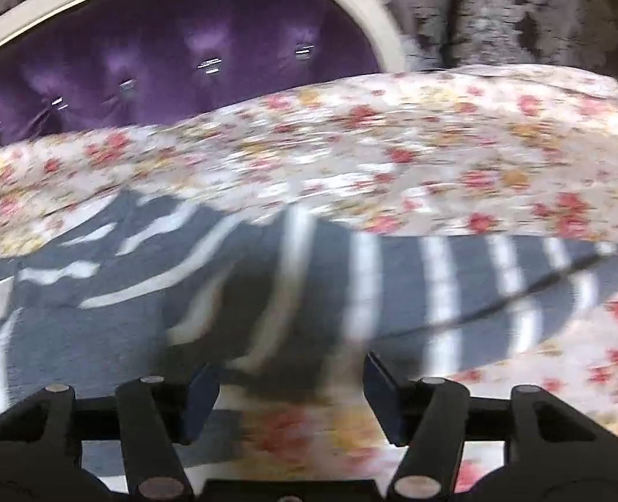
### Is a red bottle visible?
no

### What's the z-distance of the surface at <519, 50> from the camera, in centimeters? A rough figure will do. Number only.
49

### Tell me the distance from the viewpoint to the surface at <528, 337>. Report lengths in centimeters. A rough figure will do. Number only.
19

